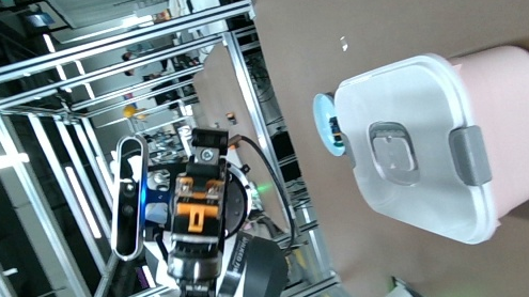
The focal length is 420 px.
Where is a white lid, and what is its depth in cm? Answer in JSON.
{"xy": [400, 110], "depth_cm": 54.8}
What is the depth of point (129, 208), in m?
0.348
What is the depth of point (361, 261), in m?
1.392
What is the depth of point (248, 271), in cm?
45.2
